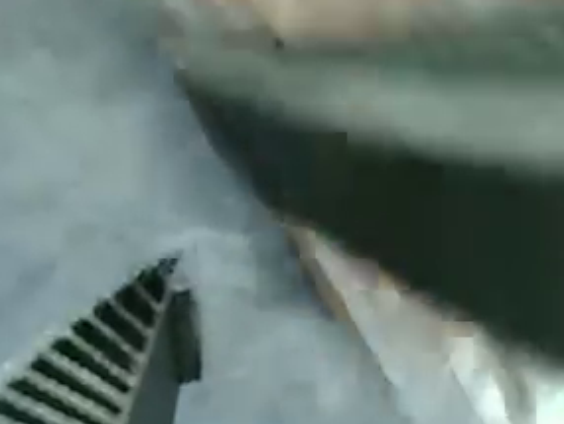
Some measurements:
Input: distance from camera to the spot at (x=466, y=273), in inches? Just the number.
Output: 2.5
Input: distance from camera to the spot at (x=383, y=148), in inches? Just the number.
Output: 2.5
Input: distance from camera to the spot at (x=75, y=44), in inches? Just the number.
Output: 11.8
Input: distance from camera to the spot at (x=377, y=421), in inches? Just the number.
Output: 9.7
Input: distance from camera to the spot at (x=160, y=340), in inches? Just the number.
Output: 4.5
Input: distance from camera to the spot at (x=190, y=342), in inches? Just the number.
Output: 4.9
